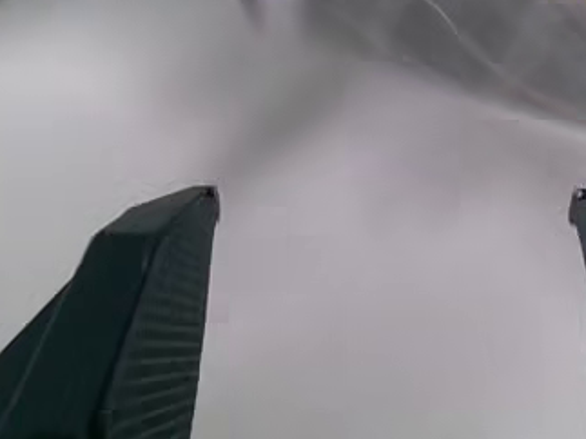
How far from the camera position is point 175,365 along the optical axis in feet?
0.259

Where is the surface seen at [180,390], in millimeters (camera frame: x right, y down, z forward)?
(-12, 18, 81)

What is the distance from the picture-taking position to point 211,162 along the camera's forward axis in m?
0.243

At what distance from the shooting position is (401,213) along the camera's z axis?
0.240m

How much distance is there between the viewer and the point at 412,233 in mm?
237

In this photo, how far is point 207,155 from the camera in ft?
0.799

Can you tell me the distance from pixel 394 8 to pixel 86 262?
0.129m

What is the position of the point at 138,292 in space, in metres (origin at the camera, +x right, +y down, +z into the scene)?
(-0.015, 0.007, 0.070)

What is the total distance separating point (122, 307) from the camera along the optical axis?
2.69 inches

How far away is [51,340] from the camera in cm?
6.7

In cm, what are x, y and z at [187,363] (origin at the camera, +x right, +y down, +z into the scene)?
(-1.2, 1.6, 8.4)

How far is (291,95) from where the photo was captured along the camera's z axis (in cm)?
25.4

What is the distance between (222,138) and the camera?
0.247 m
